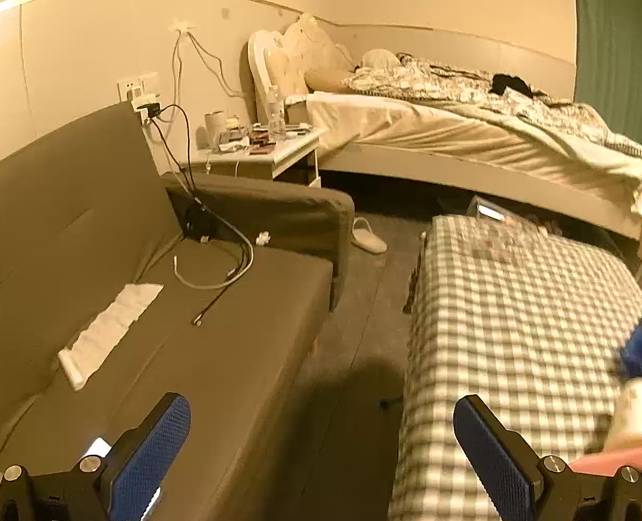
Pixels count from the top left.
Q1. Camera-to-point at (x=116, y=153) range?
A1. 0.662 m

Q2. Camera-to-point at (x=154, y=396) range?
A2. 0.455 m

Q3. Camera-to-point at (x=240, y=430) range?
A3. 0.420 m

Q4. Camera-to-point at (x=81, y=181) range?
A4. 0.577 m

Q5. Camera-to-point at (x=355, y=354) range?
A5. 0.905 m

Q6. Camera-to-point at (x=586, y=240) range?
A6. 1.340 m

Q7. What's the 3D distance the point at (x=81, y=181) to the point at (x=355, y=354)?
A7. 0.876 m

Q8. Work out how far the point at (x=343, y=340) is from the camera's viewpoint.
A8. 0.947 m

